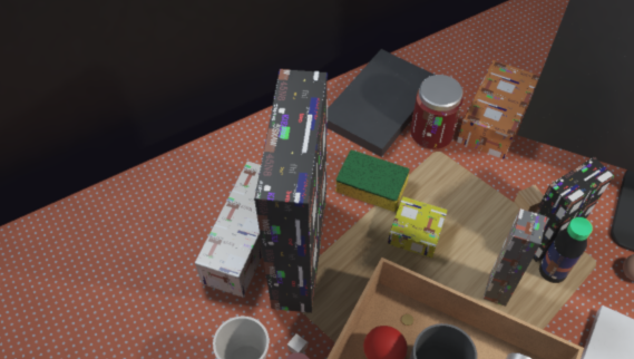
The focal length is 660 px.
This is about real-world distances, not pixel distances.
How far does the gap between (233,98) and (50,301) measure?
1.677 feet

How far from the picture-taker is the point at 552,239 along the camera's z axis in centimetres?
99.4

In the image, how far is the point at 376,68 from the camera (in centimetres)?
125.8

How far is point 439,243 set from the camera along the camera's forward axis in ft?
3.50

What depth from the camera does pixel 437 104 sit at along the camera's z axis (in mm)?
1084

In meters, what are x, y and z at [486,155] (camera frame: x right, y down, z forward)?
(0.298, -0.042, 1.169)

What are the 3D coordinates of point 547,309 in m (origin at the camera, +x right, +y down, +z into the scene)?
(0.350, 0.197, 0.998)

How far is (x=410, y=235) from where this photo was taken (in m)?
1.03

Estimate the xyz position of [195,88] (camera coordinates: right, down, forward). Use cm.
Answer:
(-22.3, -16.6, 121.9)

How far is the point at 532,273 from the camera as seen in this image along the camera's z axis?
40.67 inches

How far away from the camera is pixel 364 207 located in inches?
43.58

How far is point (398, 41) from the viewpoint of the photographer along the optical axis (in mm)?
1443

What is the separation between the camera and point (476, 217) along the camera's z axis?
1093mm
